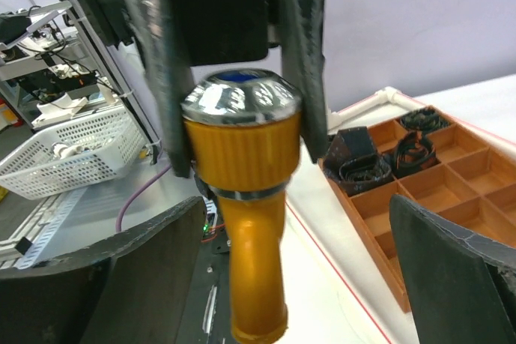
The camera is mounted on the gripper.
Operator: Is the spout at (x=253, y=216) too far for the gripper's fingertips, given they can travel 31 millimeters at most?
(A) No (B) Yes
Robot: (B)
Operator: the move from the spout at (x=253, y=216) to the orange-yellow faucet at (x=242, y=106) in camera left/right, up/down, forward/back?
(A) left: 2 millimeters; down: 36 millimeters; back: 11 millimeters (B) left: 2 millimeters; up: 36 millimeters; back: 11 millimeters
Robot: (B)
